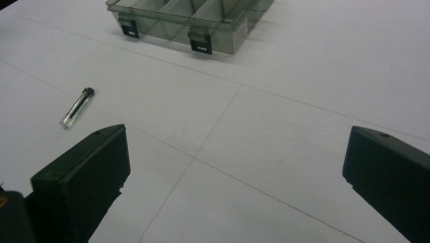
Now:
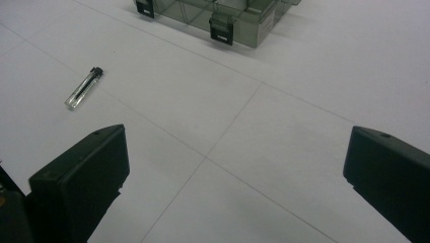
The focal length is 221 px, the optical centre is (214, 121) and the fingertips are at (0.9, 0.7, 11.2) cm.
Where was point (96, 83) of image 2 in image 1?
[88, 102]
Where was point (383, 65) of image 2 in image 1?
[352, 56]
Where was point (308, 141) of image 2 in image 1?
[289, 132]
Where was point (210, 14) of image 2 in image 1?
[188, 28]
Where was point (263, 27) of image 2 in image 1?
[237, 35]
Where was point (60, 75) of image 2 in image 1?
[54, 99]
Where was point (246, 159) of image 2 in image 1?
[233, 155]
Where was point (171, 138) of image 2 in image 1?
[161, 143]
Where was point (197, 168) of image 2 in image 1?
[186, 168]
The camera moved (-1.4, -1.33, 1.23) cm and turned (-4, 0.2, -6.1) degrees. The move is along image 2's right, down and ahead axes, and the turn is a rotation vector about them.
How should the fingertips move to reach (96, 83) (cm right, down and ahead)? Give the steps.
Same point in image 1: (88, 102)
Lens distortion: small
Corrected for the turn = (88, 102) rotated by (4, -0.2, 6.1) degrees = (89, 73)
Shift in y = 73 - 83 = -10 px
Pixels from centre = 73 - 121 = -48 px
Depth = (focal length * move down - pixels from centre * move ahead) / shift = (221 * (-1.33) - (-48) * 1.23) / (-10) = (-293.93 - (-59.04)) / (-10) = -234.89 / (-10) = 23.5 cm
Right of the camera = (x - centre x) * depth / focal length = (96 - 214) * 23.5 / 221 = -12.5 cm
Down from the camera = (y - centre y) * depth / focal length = (83 - 121) * 23.5 / 221 = -4.0 cm
Offset = (right, down, depth) - fingertips = (-12.5, -4.0, 23.5) - (0.9, 0.7, 11.2) = (-13.4, -4.7, 12.3) cm
Between the fingers? no
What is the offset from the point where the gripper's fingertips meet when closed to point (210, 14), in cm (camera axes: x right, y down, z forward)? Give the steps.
Same point in image 1: (188, 28)
Lens distortion: small
Corrected for the turn = (188, 28) rotated by (4, -0.2, 6.1) degrees = (198, 7)
Shift in x = 198 - 210 = -12 px
Pixels from centre = 198 - 214 = -16 px
Depth = (focal length * move right - pixels from centre * move ahead) / shift = (221 * (-1.4) - (-16) * 1.23) / (-12) = (-309.4 - (-19.68)) / (-12) = -289.72 / (-12) = 24.1 cm
Right of the camera = (x - centre x) * depth / focal length = (210 - 214) * 24.1 / 221 = -0.4 cm
Down from the camera = (y - centre y) * depth / focal length = (14 - 121) * 24.1 / 221 = -11.7 cm
Offset = (right, down, depth) - fingertips = (-0.4, -11.7, 24.1) - (0.9, 0.7, 11.2) = (-1.3, -12.4, 12.9) cm
Between the fingers? no
